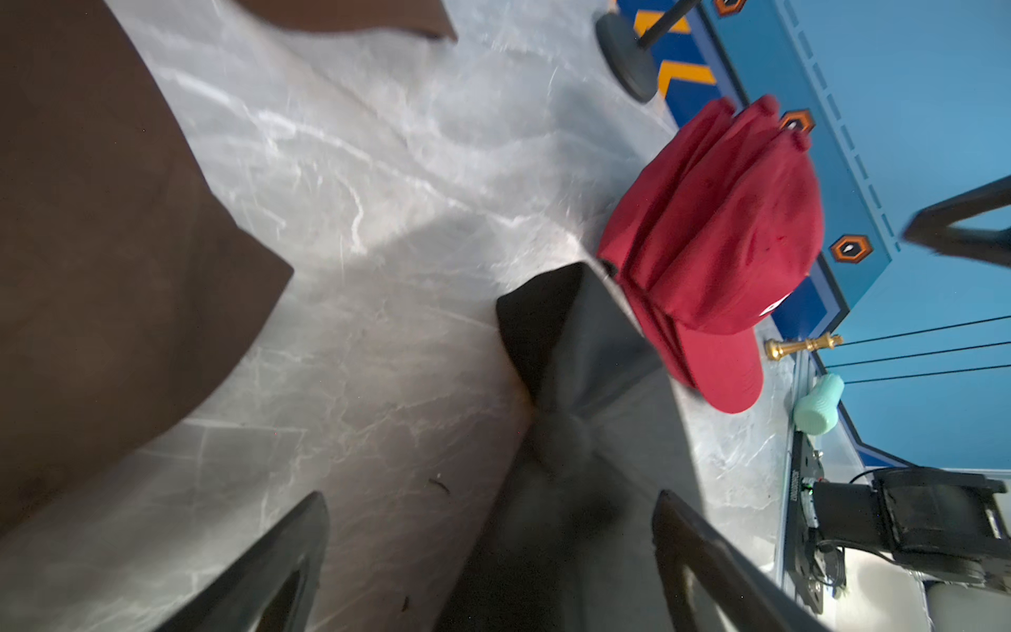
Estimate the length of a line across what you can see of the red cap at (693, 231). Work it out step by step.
Physical span ≈ 15.4 cm
Opposite edges: (621, 201), (803, 277)
Apparent span = √((803 − 621)² + (277 − 201)²) = 197 px
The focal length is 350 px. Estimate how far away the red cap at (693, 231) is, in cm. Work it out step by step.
Depth = focal length × physical span ÷ apparent span = 350 × 15.4 ÷ 197 = 27.4 cm
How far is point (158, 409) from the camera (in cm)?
8.6
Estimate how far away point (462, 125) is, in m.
0.248
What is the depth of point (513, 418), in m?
0.210
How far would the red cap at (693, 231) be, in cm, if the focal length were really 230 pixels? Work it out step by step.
Depth = focal length × physical span ÷ apparent span = 230 × 15.4 ÷ 197 = 18.0 cm
